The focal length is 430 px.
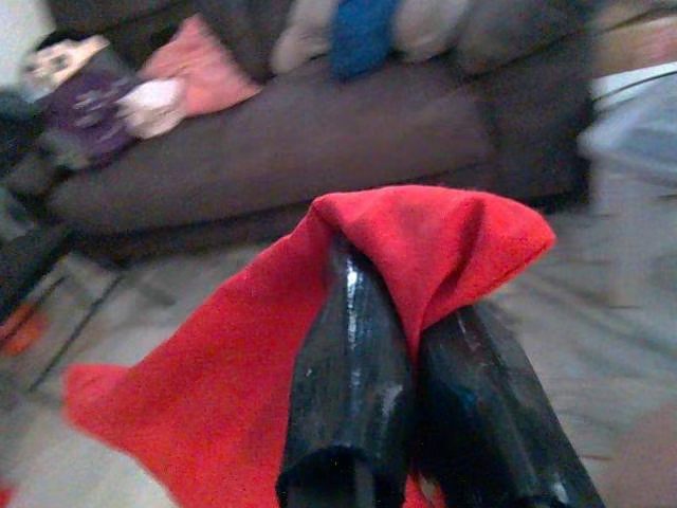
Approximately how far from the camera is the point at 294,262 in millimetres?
108

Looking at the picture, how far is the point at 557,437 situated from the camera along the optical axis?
5.5 cm

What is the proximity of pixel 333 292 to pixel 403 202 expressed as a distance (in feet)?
0.075

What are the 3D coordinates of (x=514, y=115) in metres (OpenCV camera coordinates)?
(0.366, -0.280, 0.901)

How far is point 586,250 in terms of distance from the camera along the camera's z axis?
3.176 feet

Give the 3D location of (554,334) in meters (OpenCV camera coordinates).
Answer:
(0.439, 0.178, 0.877)

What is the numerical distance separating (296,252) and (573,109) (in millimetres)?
958

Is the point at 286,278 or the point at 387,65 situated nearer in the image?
the point at 286,278

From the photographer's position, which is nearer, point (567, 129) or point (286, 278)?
point (286, 278)

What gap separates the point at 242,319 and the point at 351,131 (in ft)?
3.033

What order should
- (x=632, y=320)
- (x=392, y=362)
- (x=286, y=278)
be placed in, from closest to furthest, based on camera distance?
(x=392, y=362) < (x=286, y=278) < (x=632, y=320)

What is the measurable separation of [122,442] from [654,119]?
788 millimetres

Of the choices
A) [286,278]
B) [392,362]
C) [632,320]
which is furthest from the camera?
[632,320]

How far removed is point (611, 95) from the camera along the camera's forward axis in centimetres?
82.3

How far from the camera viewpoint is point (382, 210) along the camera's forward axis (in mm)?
77

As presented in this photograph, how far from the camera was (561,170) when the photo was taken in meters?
0.965

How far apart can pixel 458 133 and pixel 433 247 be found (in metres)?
0.934

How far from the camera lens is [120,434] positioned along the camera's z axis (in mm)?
116

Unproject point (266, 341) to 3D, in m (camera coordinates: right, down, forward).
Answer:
(-0.020, 0.025, 0.113)

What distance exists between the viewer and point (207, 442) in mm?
109

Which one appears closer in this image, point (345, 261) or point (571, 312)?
point (345, 261)

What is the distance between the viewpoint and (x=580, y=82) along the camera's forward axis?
0.851 m

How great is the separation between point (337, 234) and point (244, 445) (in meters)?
0.060
